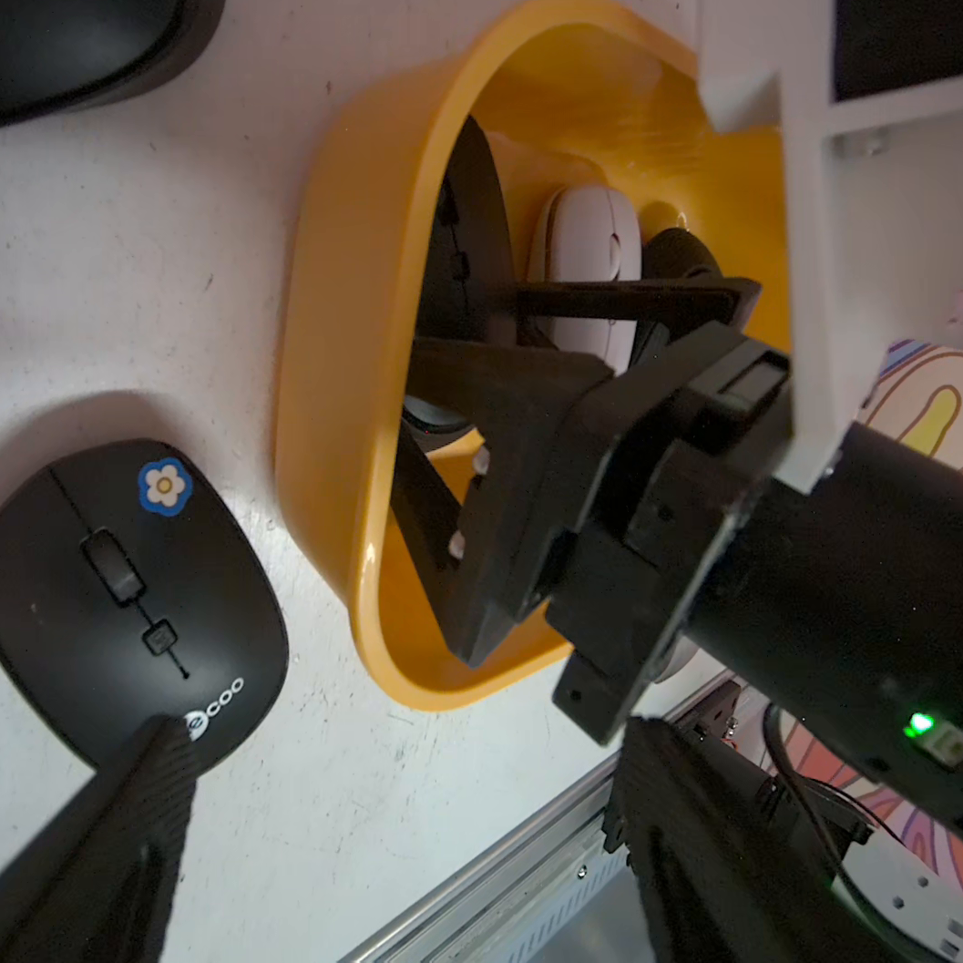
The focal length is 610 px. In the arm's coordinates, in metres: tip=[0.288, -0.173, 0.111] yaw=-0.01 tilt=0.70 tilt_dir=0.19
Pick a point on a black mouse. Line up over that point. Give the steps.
Black mouse: at (117, 585)
Going straight down, the gripper lands at: (205, 541)
Error right in the image ≈ -0.021 m
Error up in the image ≈ -0.002 m
Image right, in the arm's axes = (cos(yaw), sin(yaw)) = (cos(-0.01), sin(-0.01)) = (1.000, -0.010)
Image up, in the arm's axes = (-sin(yaw), cos(yaw)) = (0.010, 1.000)
Move = error right · image right + error up · image up = -0.021 · (1.000, -0.010) + (-0.002) · (0.010, 1.000) = (-0.021, -0.002) m
Target = tip + move = (0.288, -0.173) + (-0.021, -0.002) = (0.267, -0.175) m
Length of the move = √((-0.021)² + (-0.002)²) = 0.021 m
Lined up already (within 0.02 m)? 0.021 ≥ 0.02, so no
